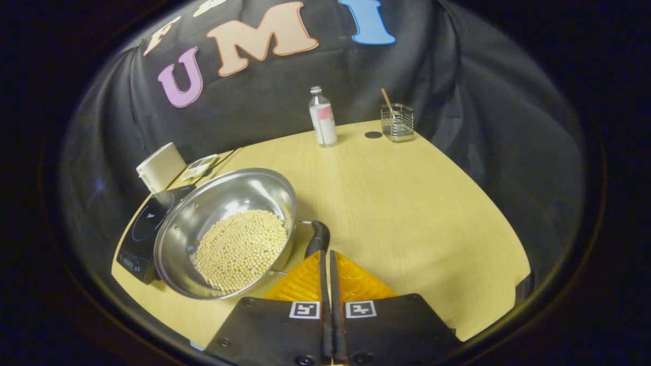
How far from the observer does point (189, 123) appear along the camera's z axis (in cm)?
57.2

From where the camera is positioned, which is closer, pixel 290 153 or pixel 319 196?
pixel 319 196

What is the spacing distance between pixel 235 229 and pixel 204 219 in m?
0.090

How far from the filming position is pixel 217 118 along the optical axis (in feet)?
1.905

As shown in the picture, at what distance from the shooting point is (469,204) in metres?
0.226

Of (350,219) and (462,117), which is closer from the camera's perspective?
(350,219)

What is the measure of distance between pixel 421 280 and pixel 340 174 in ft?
0.912

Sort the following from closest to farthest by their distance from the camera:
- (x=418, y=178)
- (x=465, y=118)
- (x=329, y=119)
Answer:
(x=418, y=178), (x=329, y=119), (x=465, y=118)

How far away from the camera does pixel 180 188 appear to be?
0.381 metres

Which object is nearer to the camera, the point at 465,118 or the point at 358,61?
the point at 358,61

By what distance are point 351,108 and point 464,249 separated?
0.599 m

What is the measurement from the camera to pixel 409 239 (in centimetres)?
21.3

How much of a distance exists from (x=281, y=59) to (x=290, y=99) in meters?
0.183

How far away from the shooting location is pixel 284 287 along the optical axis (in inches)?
3.42

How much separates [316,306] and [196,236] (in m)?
0.328

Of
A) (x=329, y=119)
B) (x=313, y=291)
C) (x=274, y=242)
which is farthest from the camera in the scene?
(x=329, y=119)

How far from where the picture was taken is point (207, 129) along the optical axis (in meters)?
0.607

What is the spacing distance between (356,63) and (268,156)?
18.82 inches

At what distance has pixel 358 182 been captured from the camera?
13.31 inches

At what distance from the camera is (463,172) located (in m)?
0.295

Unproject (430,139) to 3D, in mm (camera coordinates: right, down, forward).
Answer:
(467, -218, 654)

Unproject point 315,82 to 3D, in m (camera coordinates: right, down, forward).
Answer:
(-0.034, -0.398, 0.514)

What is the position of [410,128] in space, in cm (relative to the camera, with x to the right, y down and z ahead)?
(23.6, -17.4, 42.2)
